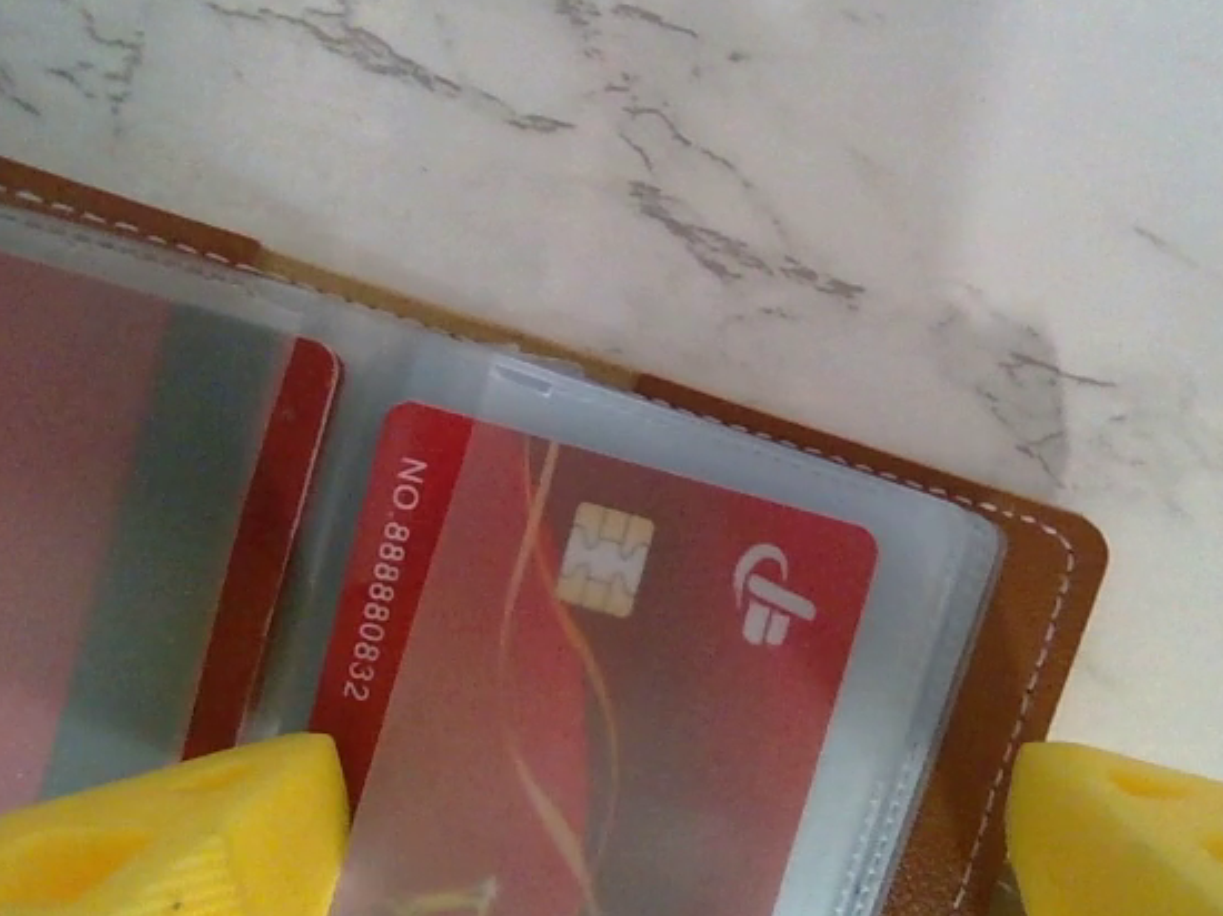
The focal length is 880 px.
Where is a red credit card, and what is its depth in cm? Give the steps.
Location: (581, 763)
Edges: (325, 675), (804, 803)
Size in pixels = √((804 - 325)² + (803 - 675)²) = 496 px
True size ≈ 5.2 cm
Distance = focal length · true size / size in pixels = 880 · 5.2 / 496 = 9.2 cm
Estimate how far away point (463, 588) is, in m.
0.09
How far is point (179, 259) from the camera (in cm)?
9.6
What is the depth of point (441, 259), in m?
0.10
